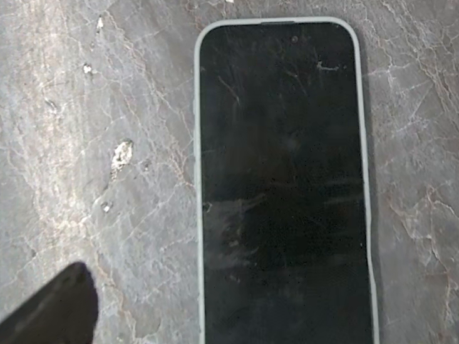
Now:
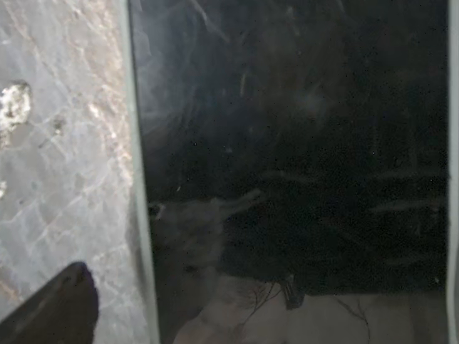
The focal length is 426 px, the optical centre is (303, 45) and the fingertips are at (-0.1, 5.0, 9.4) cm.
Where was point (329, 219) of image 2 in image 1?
[301, 209]
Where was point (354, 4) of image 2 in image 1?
[312, 92]
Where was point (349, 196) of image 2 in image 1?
[312, 195]
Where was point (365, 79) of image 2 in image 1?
[318, 130]
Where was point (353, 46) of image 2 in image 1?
[312, 114]
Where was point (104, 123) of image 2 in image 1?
[173, 163]
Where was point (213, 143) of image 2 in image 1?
[240, 166]
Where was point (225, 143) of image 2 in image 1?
[247, 166]
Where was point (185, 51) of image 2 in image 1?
[227, 117]
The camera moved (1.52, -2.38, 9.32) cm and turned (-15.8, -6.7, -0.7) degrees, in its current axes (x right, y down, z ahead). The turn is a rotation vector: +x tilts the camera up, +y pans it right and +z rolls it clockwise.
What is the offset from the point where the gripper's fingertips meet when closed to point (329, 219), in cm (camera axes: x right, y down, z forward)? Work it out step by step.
Match in image 1: (301, 209)
Lens distortion: small
Corrected for the turn = (301, 209) rotated by (15.8, 6.7, 0.7) degrees = (349, 85)
Shift in y = 85 - 219 = -134 px
Pixels from centre = 85 - 45 = 40 px
Depth = (focal length * move down - pixels from centre * move ahead) / shift = (426 * (-2.38) - 40 * 9.32) / (-134) = (-1013.88 - 372.8) / (-134) = -1386.68 / (-134) = 10.3 cm
Right of the camera: about 0.6 cm
Down from the camera: about 4.0 cm
From the fingertips = (right, down, depth) - fingertips = (0.6, 4.0, 10.3) - (-0.1, 5.0, 9.4) = (0.7, -1.0, 0.9) cm
Would the fingertips close on that exact spot? maybe
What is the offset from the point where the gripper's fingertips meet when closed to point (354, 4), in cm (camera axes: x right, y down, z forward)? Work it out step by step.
Match in image 1: (312, 92)
Lens distortion: small, but non-square pixels can throw off triangulation
Depth: about 9.4 cm
Right of the camera = (x - centre x) * depth / focal length = (354 - 303) * 9.4 / 426 = 1.1 cm
Down from the camera = (y - centre y) * depth / focal length = (4 - 45) * 9.4 / 426 = -0.9 cm
From the fingertips = (right, down, depth) - fingertips = (1.1, -0.9, 9.4) - (-0.1, 5.0, 9.4) = (1.2, -5.9, 0.0) cm
Would the fingertips close on that exact spot? no
